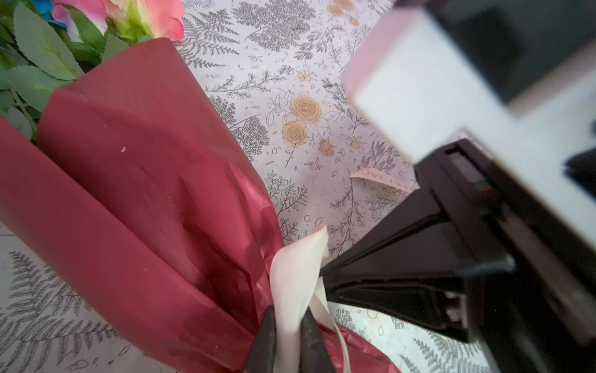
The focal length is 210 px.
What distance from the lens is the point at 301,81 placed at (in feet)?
0.887

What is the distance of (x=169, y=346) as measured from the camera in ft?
0.333

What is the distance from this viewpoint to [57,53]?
0.154 metres

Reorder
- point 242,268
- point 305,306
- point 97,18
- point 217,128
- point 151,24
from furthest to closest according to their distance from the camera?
point 151,24, point 97,18, point 217,128, point 242,268, point 305,306

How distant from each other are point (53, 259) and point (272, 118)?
0.198 metres

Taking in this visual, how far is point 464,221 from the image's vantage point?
81 mm

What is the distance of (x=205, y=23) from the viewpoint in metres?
0.275

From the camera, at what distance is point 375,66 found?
0.045 m

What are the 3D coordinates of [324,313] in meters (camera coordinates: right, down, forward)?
(0.019, 0.060, 0.114)

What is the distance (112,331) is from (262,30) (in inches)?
13.82

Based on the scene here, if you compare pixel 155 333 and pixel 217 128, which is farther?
pixel 217 128

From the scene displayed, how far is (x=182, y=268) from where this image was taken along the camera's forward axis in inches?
5.01

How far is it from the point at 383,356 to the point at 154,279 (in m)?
0.150

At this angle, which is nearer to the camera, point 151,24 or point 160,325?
point 160,325

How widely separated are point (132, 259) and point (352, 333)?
140 mm

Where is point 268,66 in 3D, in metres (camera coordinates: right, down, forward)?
(-0.028, -0.156, 0.268)

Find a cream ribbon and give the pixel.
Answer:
[293,274]

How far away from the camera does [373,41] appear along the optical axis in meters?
0.050
